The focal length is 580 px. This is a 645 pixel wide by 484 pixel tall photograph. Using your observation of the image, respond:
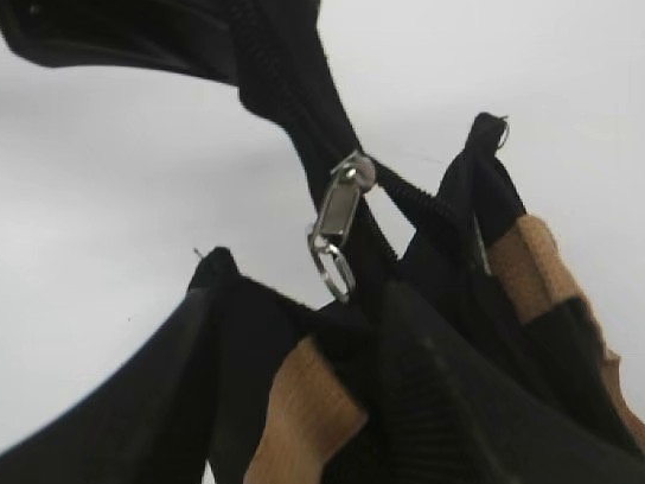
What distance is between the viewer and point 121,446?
6.8cm

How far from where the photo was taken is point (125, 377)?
3.32 inches

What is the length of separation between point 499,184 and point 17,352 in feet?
0.96

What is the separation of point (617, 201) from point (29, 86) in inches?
16.28

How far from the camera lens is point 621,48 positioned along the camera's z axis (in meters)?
0.42

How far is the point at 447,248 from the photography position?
0.16 m

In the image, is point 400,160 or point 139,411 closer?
point 139,411

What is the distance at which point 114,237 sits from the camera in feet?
1.21

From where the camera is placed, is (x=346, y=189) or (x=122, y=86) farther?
(x=122, y=86)

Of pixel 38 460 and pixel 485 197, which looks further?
pixel 485 197

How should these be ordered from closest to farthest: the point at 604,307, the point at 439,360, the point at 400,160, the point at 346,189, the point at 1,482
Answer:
the point at 1,482, the point at 439,360, the point at 346,189, the point at 604,307, the point at 400,160

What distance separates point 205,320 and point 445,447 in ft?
0.15

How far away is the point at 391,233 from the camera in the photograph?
36.3 centimetres

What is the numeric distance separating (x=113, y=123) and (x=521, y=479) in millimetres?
398

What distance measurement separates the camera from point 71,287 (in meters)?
0.36

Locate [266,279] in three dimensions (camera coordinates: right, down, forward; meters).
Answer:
(-0.034, 0.023, 0.353)

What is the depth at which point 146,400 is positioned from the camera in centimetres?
7.9

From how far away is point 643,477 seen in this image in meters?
0.06

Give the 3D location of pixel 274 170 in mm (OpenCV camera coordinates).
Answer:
(-32, -48, 386)

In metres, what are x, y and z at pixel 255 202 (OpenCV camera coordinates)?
(-0.044, -0.026, 0.377)

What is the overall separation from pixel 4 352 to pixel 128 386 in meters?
0.30

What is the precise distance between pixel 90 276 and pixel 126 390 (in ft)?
0.99

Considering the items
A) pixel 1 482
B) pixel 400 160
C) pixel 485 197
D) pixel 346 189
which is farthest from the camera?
pixel 400 160
